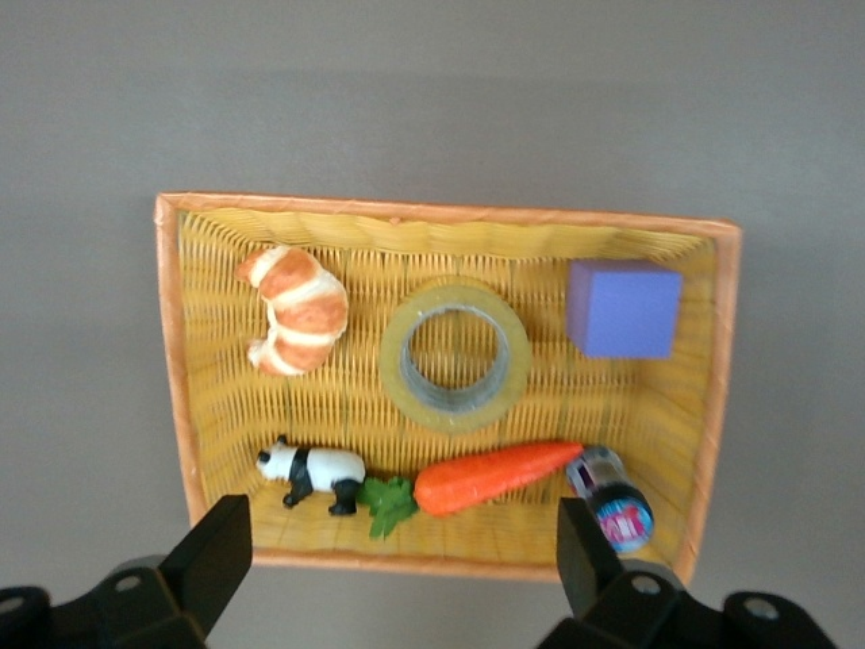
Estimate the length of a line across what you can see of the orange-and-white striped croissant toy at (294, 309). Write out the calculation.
True size ≈ 9.5 cm
Endpoints: (285, 246), (304, 372)
Apparent size = √((304 - 285)² + (372 - 246)²) = 127 px
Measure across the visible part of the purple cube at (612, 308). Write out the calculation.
True size ≈ 7.8 cm
Endpoints: (566, 307), (677, 311)
Apparent size = √((677 - 566)² + (311 - 307)²) = 111 px
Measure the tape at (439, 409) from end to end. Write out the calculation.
True size ≈ 11.1 cm
Endpoints: (401, 411), (507, 304)
Apparent size = √((507 - 401)² + (411 - 304)²) = 151 px
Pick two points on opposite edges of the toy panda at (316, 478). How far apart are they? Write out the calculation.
True size ≈ 8.6 cm
Endpoints: (257, 464), (358, 489)
Apparent size = √((358 - 257)² + (489 - 464)²) = 104 px
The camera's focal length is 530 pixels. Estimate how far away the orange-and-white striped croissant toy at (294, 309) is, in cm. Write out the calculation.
Distance = focal length × true size / apparent size = 530 × 9.5 / 127 = 39.6 cm
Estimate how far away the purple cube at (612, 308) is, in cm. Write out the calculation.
Distance = focal length × true size / apparent size = 530 × 7.8 / 111 = 37.2 cm
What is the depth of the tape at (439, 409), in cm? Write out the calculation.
Distance = focal length × true size / apparent size = 530 × 11.1 / 151 = 39.0 cm
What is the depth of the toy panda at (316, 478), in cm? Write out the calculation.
Distance = focal length × true size / apparent size = 530 × 8.6 / 104 = 43.8 cm
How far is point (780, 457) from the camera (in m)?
0.46
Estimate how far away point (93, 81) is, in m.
0.39
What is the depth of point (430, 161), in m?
0.40
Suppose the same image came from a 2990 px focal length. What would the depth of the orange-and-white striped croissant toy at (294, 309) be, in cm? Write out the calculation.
Distance = focal length × true size / apparent size = 2990 × 9.5 / 127 = 223.7 cm
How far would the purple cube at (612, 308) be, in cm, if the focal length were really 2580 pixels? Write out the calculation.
Distance = focal length × true size / apparent size = 2580 × 7.8 / 111 = 181.3 cm
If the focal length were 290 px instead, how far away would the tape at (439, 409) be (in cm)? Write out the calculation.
Distance = focal length × true size / apparent size = 290 × 11.1 / 151 = 21.3 cm
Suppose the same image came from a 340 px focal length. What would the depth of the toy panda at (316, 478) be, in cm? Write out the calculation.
Distance = focal length × true size / apparent size = 340 × 8.6 / 104 = 28.1 cm
